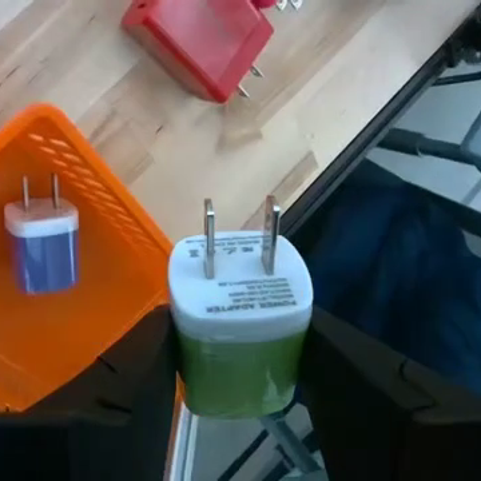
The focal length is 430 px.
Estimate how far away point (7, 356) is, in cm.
22.2
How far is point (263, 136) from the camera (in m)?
0.26
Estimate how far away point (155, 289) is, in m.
0.25
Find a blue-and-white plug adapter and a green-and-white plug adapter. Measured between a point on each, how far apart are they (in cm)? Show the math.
Blue-and-white plug adapter: at (43, 246), depth ~ 17.7 cm
Green-and-white plug adapter: at (239, 325), depth ~ 8.1 cm
Offset across the image ~ 7.3 cm
Depth offset = 17.7 - 8.1 = 9.6 cm
Straight-line distance = sqrt(offset across the image**2 + depth offset**2) = sqrt(7.3**2 + 9.6**2) = 12.1 cm
